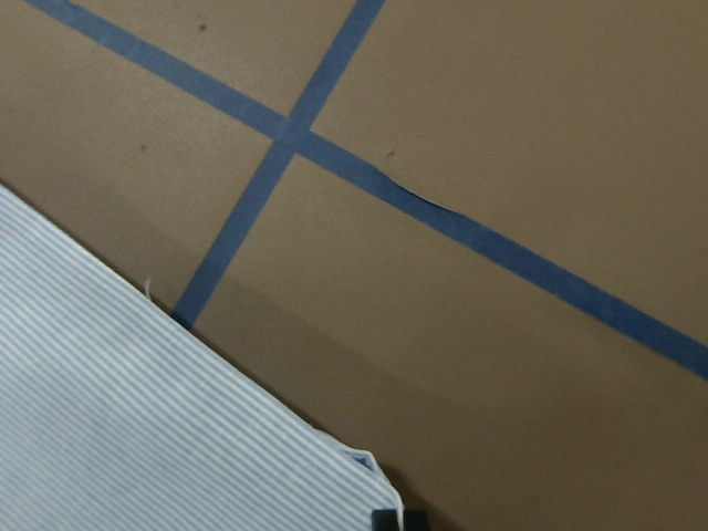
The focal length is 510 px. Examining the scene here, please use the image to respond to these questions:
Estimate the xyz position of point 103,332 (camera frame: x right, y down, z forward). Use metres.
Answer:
(-0.098, 0.027, 0.199)

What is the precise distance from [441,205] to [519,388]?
7.0 centimetres

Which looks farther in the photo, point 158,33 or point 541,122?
point 158,33

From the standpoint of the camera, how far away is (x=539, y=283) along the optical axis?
0.179 meters

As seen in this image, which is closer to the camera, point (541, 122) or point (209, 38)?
point (541, 122)

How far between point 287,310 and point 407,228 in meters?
0.054

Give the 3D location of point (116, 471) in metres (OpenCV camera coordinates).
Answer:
(-0.090, 0.078, 0.192)

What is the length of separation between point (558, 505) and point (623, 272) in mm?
81

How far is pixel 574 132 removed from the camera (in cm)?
18.4

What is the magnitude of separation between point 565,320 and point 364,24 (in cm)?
13.5

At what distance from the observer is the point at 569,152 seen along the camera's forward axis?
18.3cm

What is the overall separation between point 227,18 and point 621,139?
16.0 centimetres

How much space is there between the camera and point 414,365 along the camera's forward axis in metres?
0.182

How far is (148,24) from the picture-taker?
215mm

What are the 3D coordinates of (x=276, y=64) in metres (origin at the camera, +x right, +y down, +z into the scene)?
(-0.032, -0.080, 0.204)

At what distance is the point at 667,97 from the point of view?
0.181m

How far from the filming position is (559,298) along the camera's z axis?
0.177 metres

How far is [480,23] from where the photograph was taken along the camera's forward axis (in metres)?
0.194

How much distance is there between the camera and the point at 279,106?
0.202 metres
